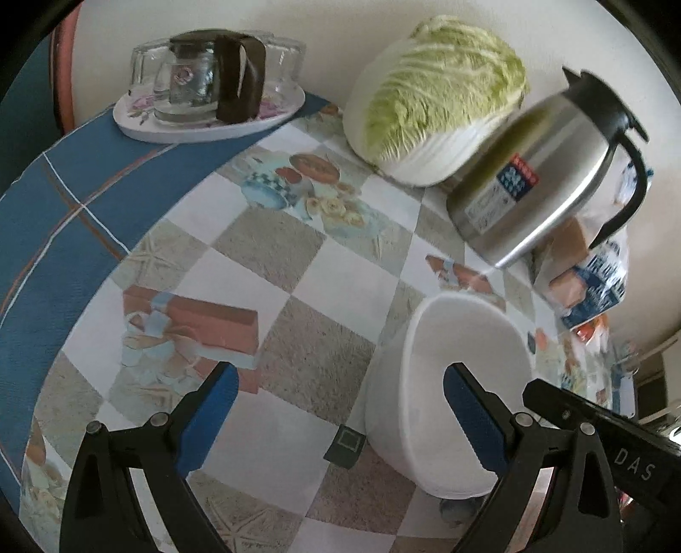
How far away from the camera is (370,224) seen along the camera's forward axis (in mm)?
226

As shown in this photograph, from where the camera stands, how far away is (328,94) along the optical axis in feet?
1.093

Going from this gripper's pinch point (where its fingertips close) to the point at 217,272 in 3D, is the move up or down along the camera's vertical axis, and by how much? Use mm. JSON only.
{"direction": "up", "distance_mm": 48}

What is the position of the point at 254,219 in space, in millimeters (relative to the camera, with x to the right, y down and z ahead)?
(-64, -55, 185)

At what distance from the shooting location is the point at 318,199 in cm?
21.7

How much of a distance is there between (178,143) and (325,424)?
28.3 centimetres

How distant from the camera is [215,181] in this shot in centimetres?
18.8

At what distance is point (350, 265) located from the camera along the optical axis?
19.7 centimetres

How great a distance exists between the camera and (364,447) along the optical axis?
138 millimetres

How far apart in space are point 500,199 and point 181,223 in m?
0.296

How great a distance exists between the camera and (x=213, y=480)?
101 millimetres

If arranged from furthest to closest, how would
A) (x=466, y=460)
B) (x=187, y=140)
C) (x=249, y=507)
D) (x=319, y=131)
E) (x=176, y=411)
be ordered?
(x=319, y=131)
(x=187, y=140)
(x=466, y=460)
(x=249, y=507)
(x=176, y=411)

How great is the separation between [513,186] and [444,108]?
108mm

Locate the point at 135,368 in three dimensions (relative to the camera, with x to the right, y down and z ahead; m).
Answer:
(-0.117, 0.044, 0.111)

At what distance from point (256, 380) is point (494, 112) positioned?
0.918 feet

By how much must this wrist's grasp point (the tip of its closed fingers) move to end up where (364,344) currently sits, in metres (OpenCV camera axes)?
(0.017, 0.000, 0.040)

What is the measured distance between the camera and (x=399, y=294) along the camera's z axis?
201 mm

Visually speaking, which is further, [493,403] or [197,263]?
[197,263]

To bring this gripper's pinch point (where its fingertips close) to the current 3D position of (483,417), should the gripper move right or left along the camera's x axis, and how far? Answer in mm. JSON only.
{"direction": "right", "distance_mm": 49}

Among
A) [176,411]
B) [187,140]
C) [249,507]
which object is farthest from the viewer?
[187,140]

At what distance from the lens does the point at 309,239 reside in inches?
7.66

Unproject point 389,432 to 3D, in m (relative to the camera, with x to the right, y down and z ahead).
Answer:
(0.022, 0.061, 0.101)

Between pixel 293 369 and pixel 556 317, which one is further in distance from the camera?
pixel 556 317

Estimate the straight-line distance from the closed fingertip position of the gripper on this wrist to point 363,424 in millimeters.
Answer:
51

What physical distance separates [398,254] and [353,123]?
0.139 m

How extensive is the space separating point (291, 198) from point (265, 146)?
80mm

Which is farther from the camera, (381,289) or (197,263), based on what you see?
(381,289)
